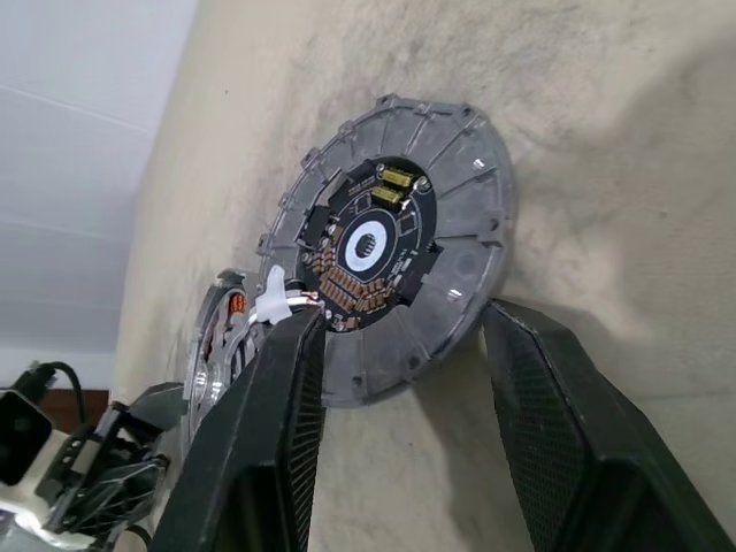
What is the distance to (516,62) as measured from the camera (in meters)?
0.11

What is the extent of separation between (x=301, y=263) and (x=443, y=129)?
6.3cm

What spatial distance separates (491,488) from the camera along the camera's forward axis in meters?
0.09

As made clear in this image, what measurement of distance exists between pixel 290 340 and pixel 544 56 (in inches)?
3.32

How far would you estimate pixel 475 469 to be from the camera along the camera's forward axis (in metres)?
0.10

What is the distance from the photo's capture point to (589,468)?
57mm

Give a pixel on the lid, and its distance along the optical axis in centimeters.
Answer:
(459, 171), 11.3 centimeters

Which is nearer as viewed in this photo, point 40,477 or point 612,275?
point 612,275

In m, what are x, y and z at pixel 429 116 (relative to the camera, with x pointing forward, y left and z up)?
(0.125, -0.019, 0.044)

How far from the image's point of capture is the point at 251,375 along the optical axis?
0.234ft

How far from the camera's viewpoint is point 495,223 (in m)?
0.10

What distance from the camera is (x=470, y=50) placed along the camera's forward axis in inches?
4.78

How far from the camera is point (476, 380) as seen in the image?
0.330 feet

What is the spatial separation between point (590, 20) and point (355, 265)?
0.08 metres

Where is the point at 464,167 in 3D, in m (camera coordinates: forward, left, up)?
(0.112, -0.025, 0.027)

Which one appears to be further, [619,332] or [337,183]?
[337,183]

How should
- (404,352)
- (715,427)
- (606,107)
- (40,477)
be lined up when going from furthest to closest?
(40,477)
(404,352)
(606,107)
(715,427)
